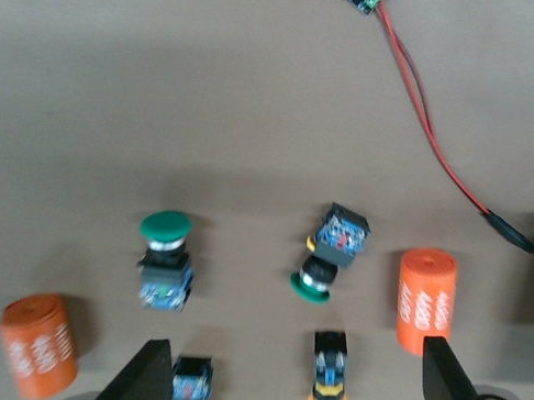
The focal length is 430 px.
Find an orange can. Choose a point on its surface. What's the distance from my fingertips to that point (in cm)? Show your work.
Where the fingertips would meet: at (299, 347), depth ≈ 16.4 cm
Orange can: at (33, 326), depth ≈ 34.8 cm
Forward = object depth - fingertip depth = 34.8 - 16.4 = 18.4 cm
Right of the fingertips ≈ -23.1 cm
Down from the fingertips ≈ 5.4 cm
Straight-line distance = √(forward² + right² + down²) = √(18.4² + (-23.1)² + 5.4²) = 30.0 cm
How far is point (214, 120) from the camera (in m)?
0.33
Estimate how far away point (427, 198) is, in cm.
35.9
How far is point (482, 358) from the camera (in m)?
0.42
